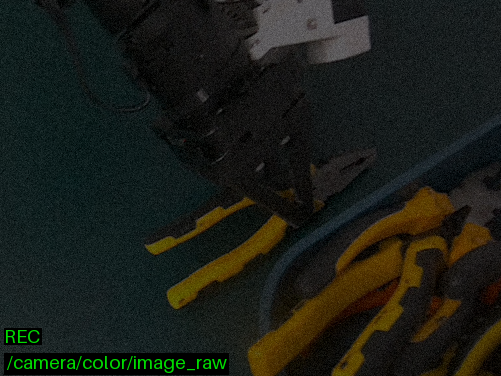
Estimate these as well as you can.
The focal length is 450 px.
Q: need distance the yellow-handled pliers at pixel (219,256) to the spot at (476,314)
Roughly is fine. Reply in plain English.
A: 16 cm or so.
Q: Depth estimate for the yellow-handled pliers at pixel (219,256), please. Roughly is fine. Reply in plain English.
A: Roughly 32 cm.
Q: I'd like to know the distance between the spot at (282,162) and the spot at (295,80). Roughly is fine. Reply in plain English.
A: The distance is about 5 cm.
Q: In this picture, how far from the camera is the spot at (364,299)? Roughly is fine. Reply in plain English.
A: Maybe 27 cm.
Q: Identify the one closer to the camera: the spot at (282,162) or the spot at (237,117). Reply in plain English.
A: The spot at (237,117), it seems.
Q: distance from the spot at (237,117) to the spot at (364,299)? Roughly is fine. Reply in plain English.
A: I get 13 cm.
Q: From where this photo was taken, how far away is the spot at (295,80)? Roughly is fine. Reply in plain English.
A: 25 cm from the camera.
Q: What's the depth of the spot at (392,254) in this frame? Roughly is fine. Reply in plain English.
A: Around 26 cm.
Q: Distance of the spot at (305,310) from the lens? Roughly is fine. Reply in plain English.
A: Around 23 cm.
